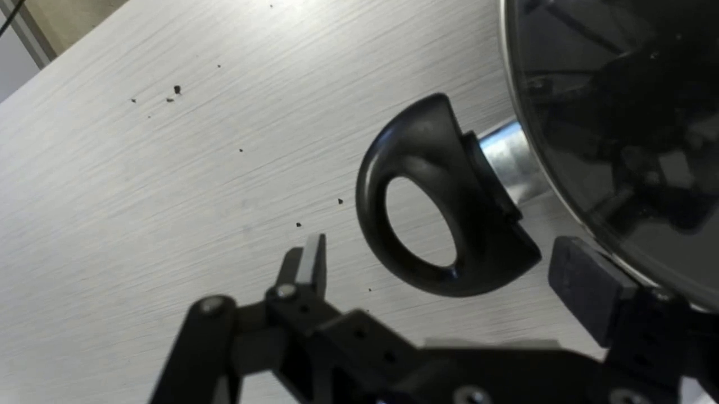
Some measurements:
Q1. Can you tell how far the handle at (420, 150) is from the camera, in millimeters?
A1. Close to 162 millimeters.

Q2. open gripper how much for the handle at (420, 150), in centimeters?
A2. I'd estimate 5.9 centimeters.

